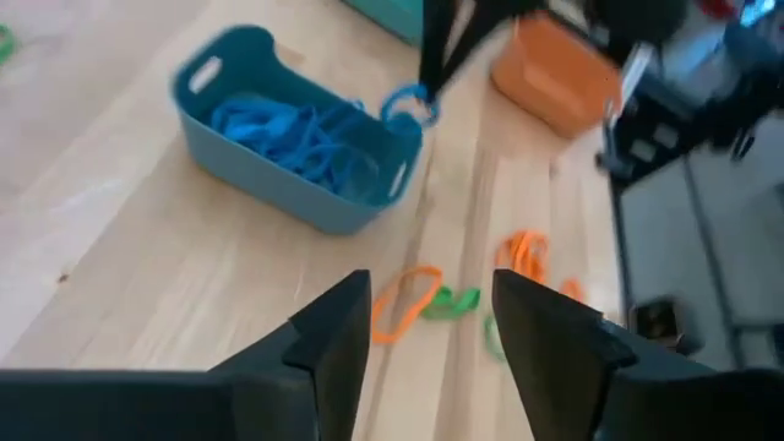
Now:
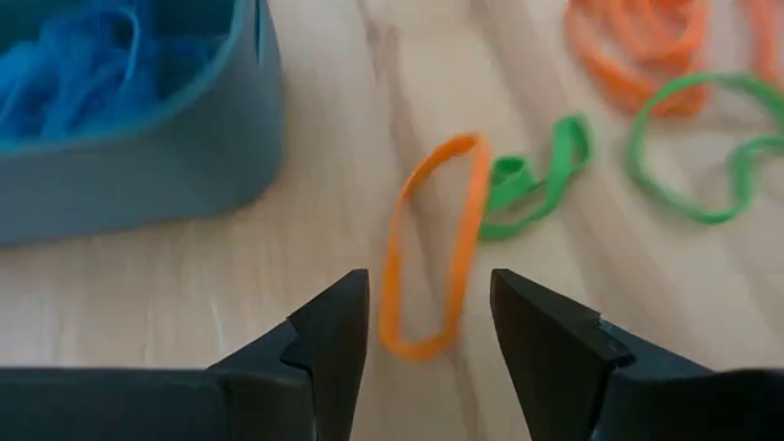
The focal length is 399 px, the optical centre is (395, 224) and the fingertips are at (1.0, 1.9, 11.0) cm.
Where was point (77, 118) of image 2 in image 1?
[298, 164]
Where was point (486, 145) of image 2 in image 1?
[442, 277]
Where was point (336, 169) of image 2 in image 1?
[379, 247]
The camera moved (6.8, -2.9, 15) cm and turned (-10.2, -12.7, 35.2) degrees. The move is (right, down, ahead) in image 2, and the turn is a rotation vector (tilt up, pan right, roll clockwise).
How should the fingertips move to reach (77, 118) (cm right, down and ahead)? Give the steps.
Match in image 1: (298, 164)
Lens distortion: small
Without the rotation = (298, 164) rotated by (10.2, 12.7, -35.2) degrees = (344, 138)
Parallax in x = 344 − 77 = 267 px
Pixels from centre = 344 − 395 = -51 px
Depth = (focal length × move right − pixels from centre × move ahead) ÷ parallax = (399 × 6.8 − (-51) × 15) ÷ 267 = (2713.2 − (-765)) ÷ 267 = 3478.2 ÷ 267 = 13.0 cm
Right of the camera = (x − centre x) × depth ÷ focal length = (77 − 395) × 13.0 ÷ 399 = -10.4 cm
Down from the camera = (y − centre y) × depth ÷ focal length = (118 − 224) × 13.0 ÷ 399 = -3.5 cm
From the fingertips = (right, down, depth) − fingertips = (-10.4, -3.5, 13.0) − (1.0, 1.9, 11.0) = (-11.4, -5.4, 2.0) cm
Between the fingers? no
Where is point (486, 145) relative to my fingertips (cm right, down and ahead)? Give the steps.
Match in image 1: (442, 277)
Lens distortion: small
Without the rotation = (442, 277) rotated by (10.2, 12.7, -35.2) degrees = (532, 144)
Parallax in x = 532 − 486 = 46 px
Pixels from centre = 532 − 395 = 137 px
Depth = (focal length × move right − pixels from centre × move ahead) ÷ parallax = (399 × 6.8 − 137 × 15) ÷ 46 = (2713.2 − 2055) ÷ 46 = 658.2 ÷ 46 = 14.3 cm
Right of the camera = (x − centre x) × depth ÷ focal length = (486 − 395) × 14.3 ÷ 399 = 3.3 cm
Down from the camera = (y − centre y) × depth ÷ focal length = (145 − 224) × 14.3 ÷ 399 = -2.8 cm
From the fingertips = (right, down, depth) − fingertips = (3.3, -2.8, 14.3) − (1.0, 1.9, 11.0) = (2.3, -4.7, 3.3) cm
Between the fingers? no
